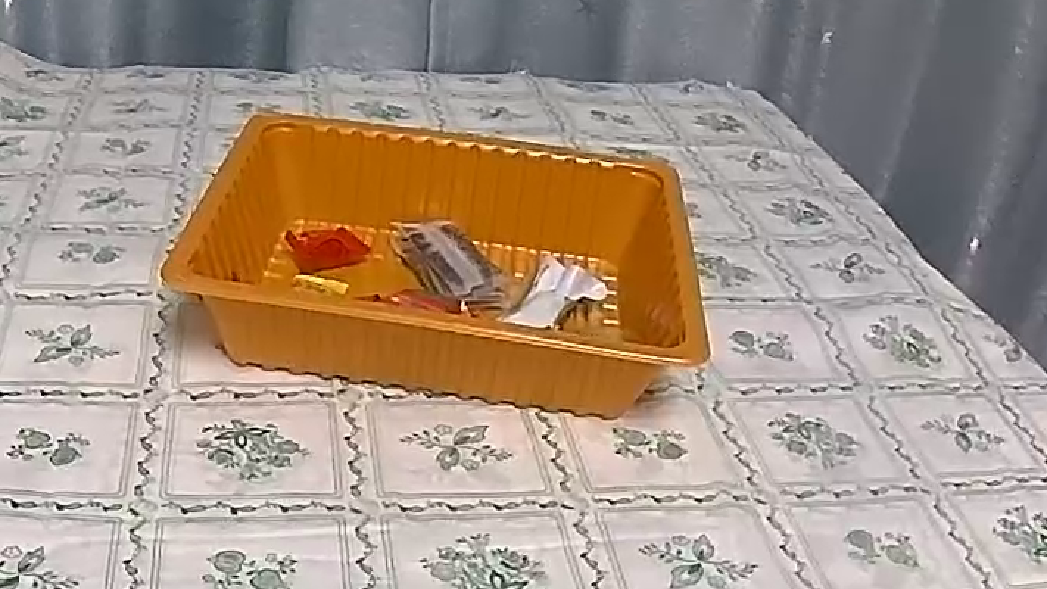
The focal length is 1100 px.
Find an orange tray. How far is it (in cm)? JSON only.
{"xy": [293, 174], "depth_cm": 69.7}
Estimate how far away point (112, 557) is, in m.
0.471
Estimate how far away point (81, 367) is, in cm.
58.0
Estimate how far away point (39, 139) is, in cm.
80.5
